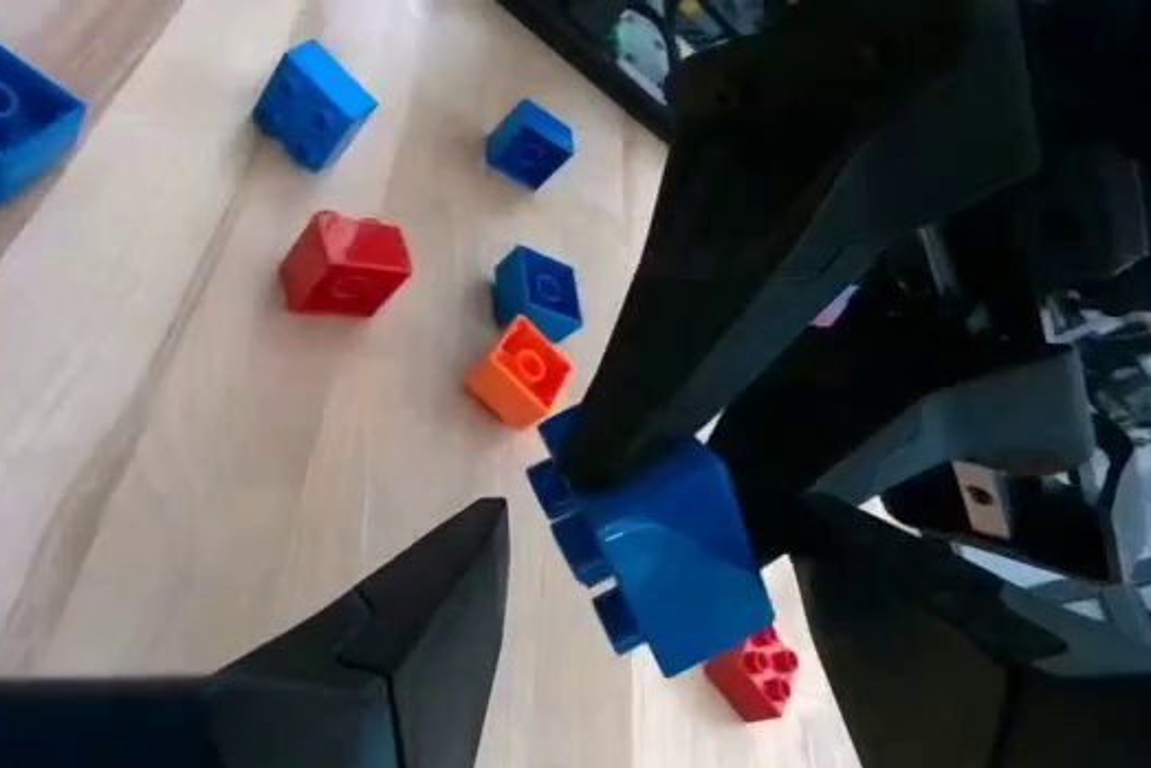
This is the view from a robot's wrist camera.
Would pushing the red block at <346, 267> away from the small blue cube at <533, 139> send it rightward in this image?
no
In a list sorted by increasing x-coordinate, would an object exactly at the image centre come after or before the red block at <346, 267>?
after
